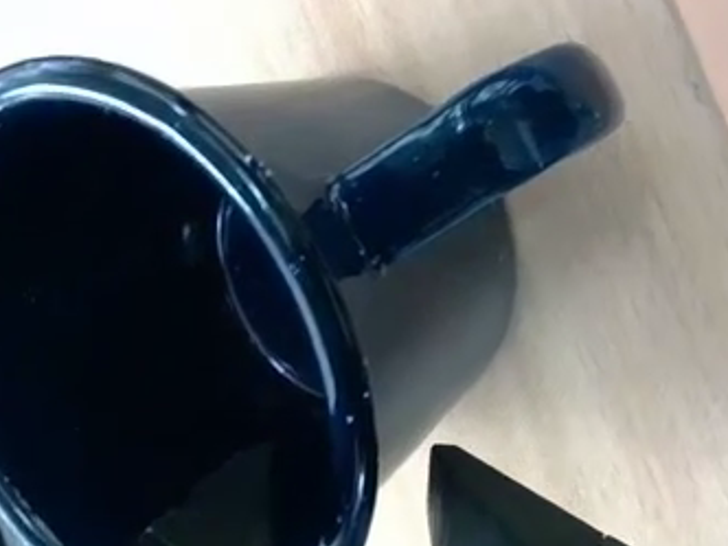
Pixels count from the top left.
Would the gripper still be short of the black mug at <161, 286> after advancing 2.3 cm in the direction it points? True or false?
true
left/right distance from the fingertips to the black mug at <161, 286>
4.0 cm to the left
